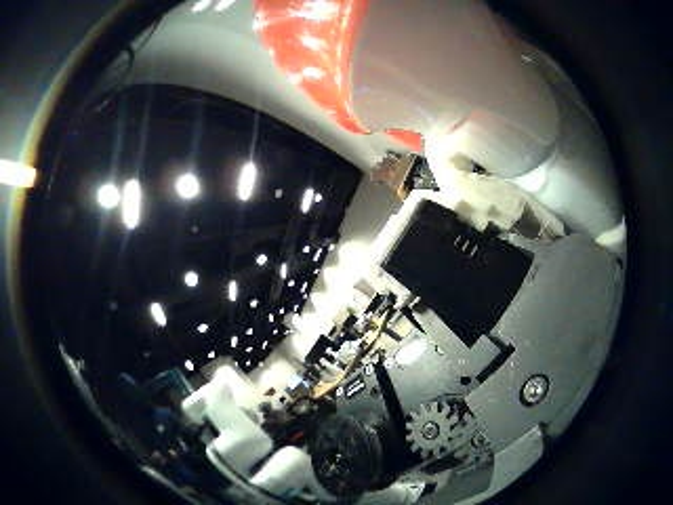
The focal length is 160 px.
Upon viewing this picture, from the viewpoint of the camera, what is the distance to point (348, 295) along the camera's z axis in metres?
6.335

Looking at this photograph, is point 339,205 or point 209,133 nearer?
point 209,133

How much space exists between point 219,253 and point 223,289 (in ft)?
3.800

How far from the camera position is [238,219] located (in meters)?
3.027

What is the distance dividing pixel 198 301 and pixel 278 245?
281.8 cm

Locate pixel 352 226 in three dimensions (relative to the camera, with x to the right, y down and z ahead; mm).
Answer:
(758, -988, 6622)

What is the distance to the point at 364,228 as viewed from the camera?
6238 mm

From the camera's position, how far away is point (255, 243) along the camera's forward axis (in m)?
3.982

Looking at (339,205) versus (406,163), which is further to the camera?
(339,205)

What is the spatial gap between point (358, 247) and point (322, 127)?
469.3 centimetres

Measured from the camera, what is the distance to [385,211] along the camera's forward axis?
5704 millimetres

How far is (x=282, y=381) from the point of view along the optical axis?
18.777 feet

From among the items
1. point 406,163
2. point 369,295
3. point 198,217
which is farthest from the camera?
point 369,295

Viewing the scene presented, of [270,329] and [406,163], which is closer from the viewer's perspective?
[406,163]

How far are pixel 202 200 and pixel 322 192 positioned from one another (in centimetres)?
353.2

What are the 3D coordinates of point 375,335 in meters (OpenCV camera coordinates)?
(0.566, 1.185, 1.987)

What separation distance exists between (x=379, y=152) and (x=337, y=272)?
5.274 m

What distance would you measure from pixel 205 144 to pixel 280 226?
9.252ft

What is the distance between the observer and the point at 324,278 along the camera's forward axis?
23.578 ft

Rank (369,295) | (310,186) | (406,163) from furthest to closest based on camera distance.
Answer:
(369,295) > (310,186) > (406,163)

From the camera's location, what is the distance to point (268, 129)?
2629 millimetres

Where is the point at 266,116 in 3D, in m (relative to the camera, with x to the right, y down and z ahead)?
(-1.357, -2.646, 2.398)

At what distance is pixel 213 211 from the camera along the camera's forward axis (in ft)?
8.723
